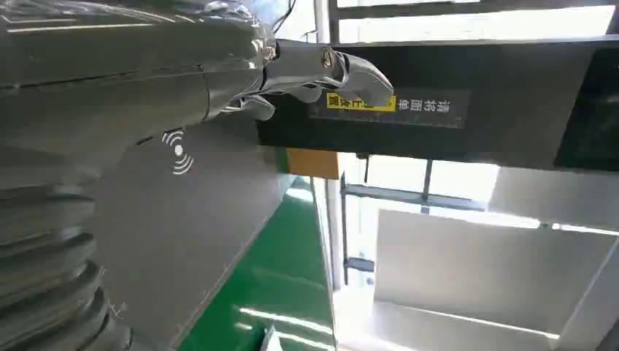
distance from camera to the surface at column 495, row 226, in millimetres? That's 2894mm.
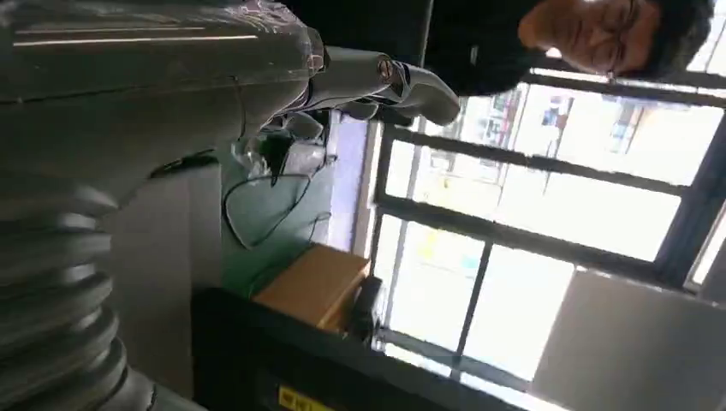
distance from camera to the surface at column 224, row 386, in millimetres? That's 408mm.
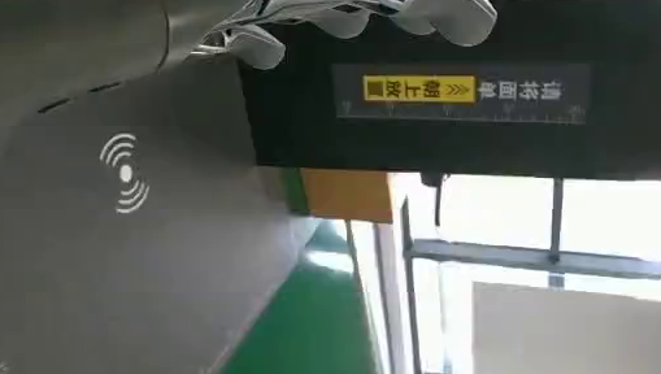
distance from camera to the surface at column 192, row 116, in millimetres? That's 465mm.
